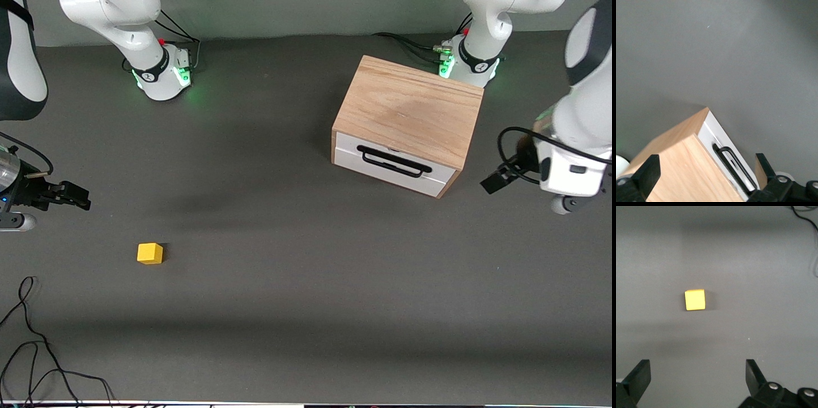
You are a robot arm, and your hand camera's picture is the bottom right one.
### distance from camera to the spot at pixel 790,392? Reply in plain English.
Somewhere near 107 millimeters.

### distance camera the block at 695,299
Reply in plain English.
The block at 695,299 sits about 423 millimeters away.

### Is the spot at pixel 753,366 farther from the camera than the spot at pixel 764,359? True or false?
False

